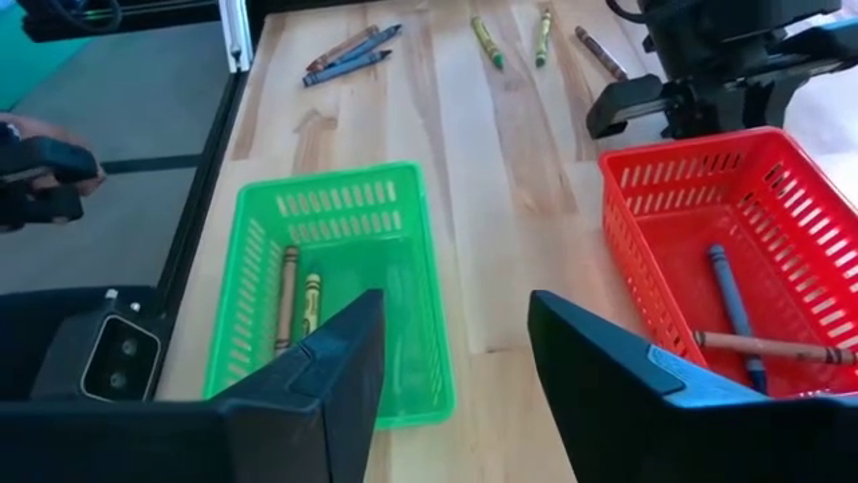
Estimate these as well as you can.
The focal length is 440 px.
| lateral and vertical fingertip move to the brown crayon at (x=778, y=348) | right: 16.9 centimeters; down: 7.3 centimeters |
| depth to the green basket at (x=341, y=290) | 28.3 centimeters |
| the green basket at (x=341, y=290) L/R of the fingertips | left |
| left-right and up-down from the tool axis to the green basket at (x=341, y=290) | left: 6.5 centimeters; down: 7.4 centimeters |
